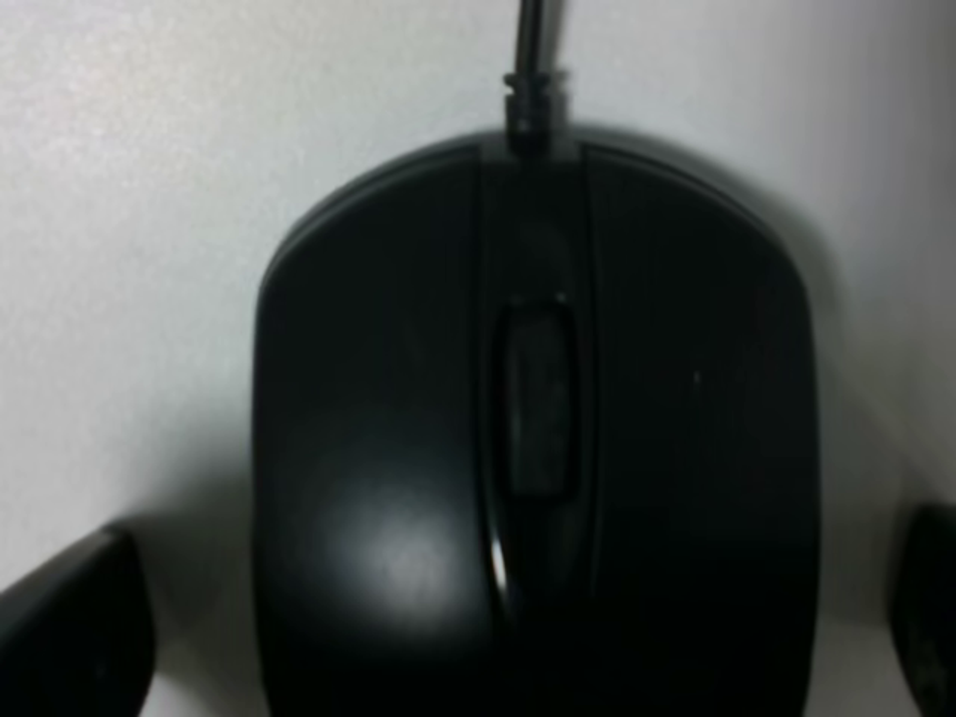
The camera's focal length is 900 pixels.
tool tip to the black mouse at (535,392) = 0.040 m
